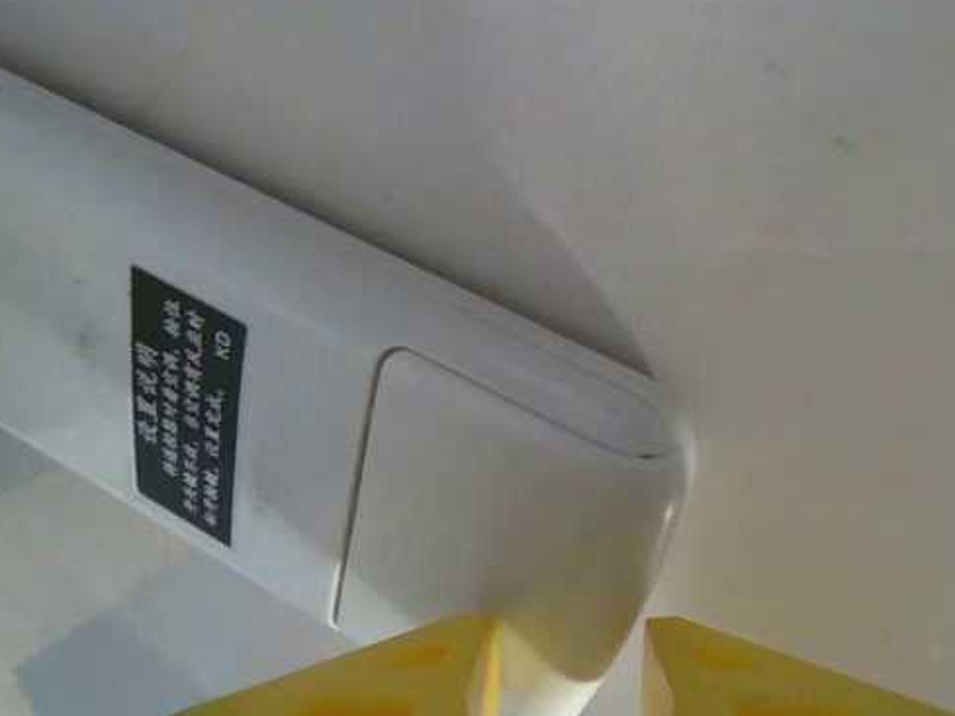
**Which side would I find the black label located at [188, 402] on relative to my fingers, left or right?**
Left.

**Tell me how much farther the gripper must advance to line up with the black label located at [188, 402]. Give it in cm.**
1.5 centimeters.

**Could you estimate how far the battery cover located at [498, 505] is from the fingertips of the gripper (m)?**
0.024 meters.

